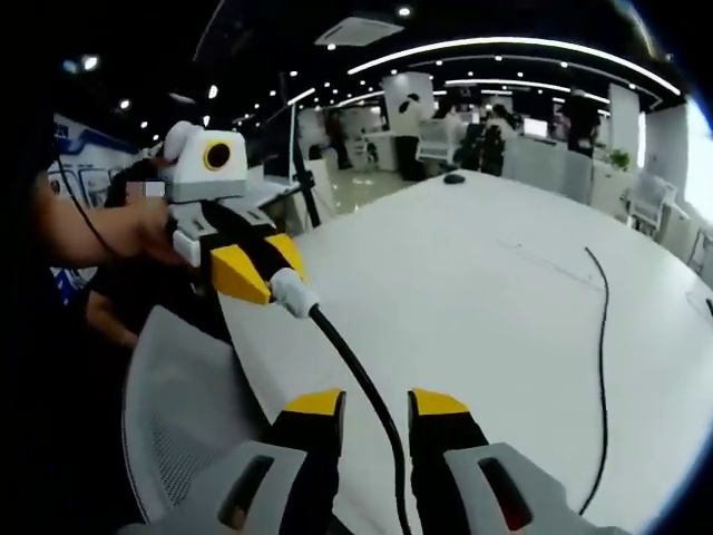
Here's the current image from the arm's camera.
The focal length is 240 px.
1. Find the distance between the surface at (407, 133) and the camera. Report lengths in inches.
Approx. 114.2 in
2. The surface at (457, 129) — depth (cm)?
Approx. 241.2 cm
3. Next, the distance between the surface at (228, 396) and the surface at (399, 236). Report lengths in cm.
Approx. 49.7 cm
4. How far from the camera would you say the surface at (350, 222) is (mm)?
Approx. 688 mm
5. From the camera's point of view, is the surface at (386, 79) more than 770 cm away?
No
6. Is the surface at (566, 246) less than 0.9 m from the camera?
Yes
